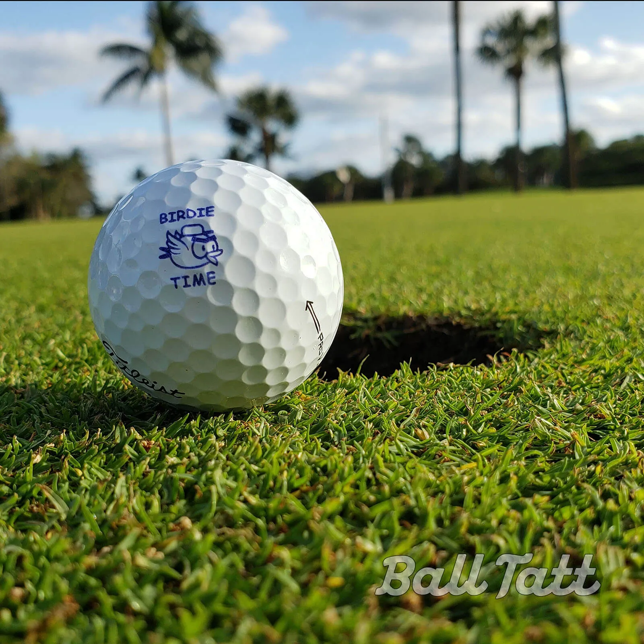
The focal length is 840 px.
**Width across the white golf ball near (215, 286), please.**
4.7 cm

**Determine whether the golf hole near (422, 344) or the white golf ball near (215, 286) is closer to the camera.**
the white golf ball

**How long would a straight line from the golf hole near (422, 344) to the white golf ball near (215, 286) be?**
8.1 cm

